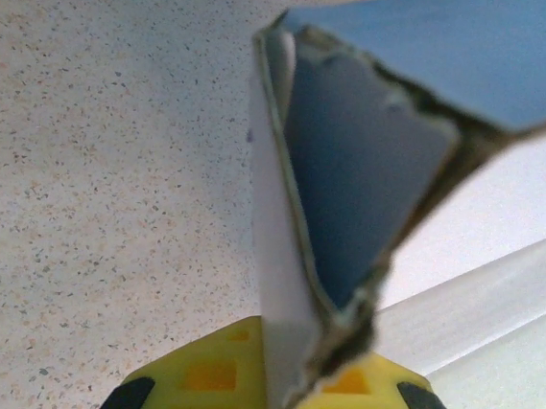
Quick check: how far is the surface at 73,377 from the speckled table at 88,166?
About 13.4 centimeters.
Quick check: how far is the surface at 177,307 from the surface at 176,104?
About 16.4 centimeters.
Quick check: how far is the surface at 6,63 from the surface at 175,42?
About 13.6 centimeters.
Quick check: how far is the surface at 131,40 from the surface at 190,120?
About 7.6 centimeters.
